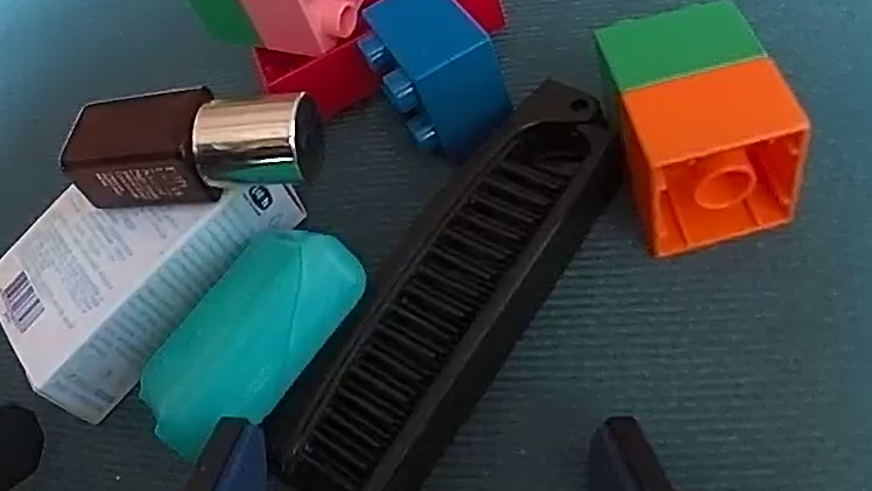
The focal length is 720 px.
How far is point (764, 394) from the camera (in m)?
0.117
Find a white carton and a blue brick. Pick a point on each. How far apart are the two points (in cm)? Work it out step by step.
White carton: pixel (91, 287), depth ≈ 14.9 cm
Blue brick: pixel (435, 61), depth ≈ 14.6 cm
Difference across the image ≈ 9.1 cm
Depth difference = 14.9 − 14.6 = 0.3 cm
Distance = √(difference across the image² + depth difference²) = √(9.1² + 0.3²) = 9.1 cm
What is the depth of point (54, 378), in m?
0.140
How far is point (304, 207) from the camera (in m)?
0.171
